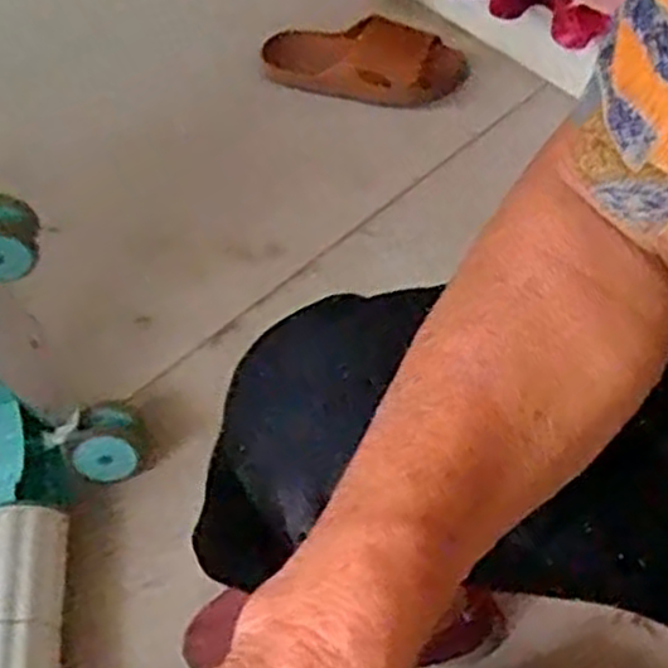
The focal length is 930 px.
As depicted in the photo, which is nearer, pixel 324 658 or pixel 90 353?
pixel 324 658

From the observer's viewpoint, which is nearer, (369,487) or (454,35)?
(369,487)

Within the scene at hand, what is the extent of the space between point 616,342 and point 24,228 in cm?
54.5

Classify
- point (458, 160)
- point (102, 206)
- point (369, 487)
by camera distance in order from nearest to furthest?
point (369, 487) < point (458, 160) < point (102, 206)

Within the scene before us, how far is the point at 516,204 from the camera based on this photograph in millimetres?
337

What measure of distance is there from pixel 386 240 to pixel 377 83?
0.207 m

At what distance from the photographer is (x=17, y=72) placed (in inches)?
47.84

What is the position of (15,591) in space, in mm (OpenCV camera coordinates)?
(-242, 197, 744)

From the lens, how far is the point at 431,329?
32.3 centimetres

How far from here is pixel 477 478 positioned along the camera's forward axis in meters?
0.281

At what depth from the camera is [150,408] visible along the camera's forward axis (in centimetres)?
86.6

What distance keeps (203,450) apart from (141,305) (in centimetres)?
16.6

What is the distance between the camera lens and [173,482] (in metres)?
0.834

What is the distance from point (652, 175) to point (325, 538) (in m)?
0.155

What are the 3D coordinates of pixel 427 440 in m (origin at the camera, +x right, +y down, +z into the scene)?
(0.029, 0.033, 0.283)

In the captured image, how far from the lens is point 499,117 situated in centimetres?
100.7

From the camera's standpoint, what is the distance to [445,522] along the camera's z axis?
0.895 feet

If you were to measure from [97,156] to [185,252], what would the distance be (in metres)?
0.332

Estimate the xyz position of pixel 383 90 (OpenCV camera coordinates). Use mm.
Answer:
(57, -279, 1047)

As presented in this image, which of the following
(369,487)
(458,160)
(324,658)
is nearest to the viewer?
(324,658)

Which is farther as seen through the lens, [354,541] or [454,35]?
[454,35]

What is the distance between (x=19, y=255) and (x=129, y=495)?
22.5 centimetres

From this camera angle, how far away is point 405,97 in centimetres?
104.6
